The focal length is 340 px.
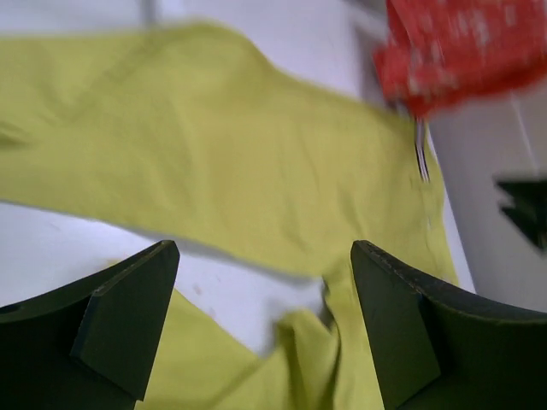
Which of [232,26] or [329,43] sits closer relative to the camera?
[232,26]

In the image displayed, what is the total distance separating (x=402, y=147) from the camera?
60.4 cm

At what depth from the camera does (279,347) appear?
0.343 meters

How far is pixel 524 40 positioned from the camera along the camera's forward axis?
1.454 ft

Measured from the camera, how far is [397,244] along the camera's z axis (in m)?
0.522

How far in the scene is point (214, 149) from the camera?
357 mm

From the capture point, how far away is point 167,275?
0.455 feet

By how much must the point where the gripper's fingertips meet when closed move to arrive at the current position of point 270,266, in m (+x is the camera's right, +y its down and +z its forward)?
(0.000, 0.046, 0.221)

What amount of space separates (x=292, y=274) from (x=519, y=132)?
556 millimetres

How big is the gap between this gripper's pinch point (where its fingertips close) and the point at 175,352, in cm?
17.9

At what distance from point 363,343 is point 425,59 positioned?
419 millimetres

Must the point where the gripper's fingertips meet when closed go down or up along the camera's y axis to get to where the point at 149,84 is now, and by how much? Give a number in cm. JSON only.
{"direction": "up", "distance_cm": 13.7}

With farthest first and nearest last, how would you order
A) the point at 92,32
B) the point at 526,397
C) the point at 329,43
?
the point at 329,43 → the point at 92,32 → the point at 526,397

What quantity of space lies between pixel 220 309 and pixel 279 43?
38.0cm

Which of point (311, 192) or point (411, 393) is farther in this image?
point (311, 192)

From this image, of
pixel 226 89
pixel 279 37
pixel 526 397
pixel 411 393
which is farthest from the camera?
pixel 279 37

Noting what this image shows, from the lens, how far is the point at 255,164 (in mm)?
391

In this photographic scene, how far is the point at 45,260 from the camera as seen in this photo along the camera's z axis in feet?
0.818

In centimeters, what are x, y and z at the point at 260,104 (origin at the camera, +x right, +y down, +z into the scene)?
(-2.0, -13.5, 42.8)

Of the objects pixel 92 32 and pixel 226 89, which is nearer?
pixel 92 32

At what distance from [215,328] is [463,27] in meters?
0.526

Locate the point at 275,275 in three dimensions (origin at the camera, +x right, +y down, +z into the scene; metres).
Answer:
(0.000, 0.073, 0.373)

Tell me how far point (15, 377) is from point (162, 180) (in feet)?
0.861

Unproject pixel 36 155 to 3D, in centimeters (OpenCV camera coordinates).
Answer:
(-18.9, -4.3, 26.1)

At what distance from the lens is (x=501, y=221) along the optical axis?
0.666 m

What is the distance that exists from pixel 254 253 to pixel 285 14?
38.2 cm

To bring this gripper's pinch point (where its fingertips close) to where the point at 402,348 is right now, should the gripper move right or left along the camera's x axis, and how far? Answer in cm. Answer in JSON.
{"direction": "right", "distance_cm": 4.2}
